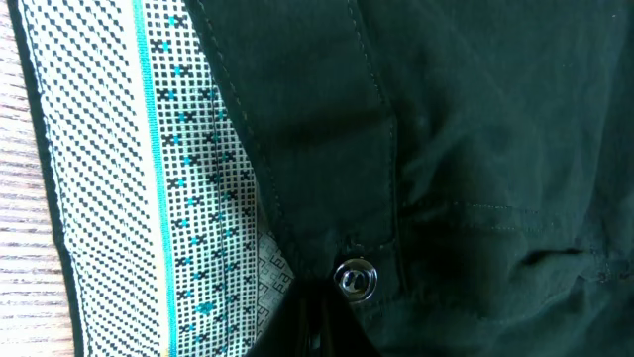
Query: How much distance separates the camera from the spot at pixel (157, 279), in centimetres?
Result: 9.0 cm, roughly.
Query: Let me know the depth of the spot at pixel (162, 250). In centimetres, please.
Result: That's 8.9 cm.
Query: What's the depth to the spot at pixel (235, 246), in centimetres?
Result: The camera is 9.8 cm from the spot at pixel (235, 246).
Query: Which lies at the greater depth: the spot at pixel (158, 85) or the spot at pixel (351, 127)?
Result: The spot at pixel (351, 127) lies farther out.
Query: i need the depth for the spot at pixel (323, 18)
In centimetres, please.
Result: 9.3 cm, roughly.
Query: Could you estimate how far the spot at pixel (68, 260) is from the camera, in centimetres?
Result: Close to 7.9 cm.
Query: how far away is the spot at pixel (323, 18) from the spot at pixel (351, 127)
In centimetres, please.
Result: Around 3.4 cm, point to point.
